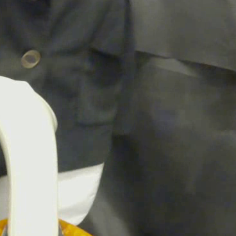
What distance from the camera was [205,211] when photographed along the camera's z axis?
578 millimetres

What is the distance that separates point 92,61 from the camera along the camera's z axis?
1.089 ft

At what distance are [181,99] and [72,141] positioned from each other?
421 millimetres

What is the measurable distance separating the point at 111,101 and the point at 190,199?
48.5cm

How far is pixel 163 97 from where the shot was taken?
668mm

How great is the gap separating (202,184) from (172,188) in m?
0.114

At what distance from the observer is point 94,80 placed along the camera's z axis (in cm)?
34.3

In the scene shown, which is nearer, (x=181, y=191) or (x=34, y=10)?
(x=34, y=10)

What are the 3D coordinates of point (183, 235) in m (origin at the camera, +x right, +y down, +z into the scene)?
(0.297, 0.460, 0.620)

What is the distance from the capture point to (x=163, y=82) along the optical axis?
0.663 meters

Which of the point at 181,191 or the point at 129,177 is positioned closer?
the point at 181,191

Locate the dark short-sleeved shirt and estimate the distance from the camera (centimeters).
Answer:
[11, 52], 23.9 centimeters

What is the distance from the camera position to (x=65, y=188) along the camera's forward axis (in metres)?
0.356

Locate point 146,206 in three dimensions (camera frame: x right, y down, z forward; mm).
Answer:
(130, 361, 707)

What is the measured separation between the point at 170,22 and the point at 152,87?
0.275 m

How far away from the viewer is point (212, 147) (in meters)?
0.576

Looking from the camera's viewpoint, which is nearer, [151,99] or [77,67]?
[77,67]

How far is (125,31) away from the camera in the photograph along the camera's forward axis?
1.254 ft
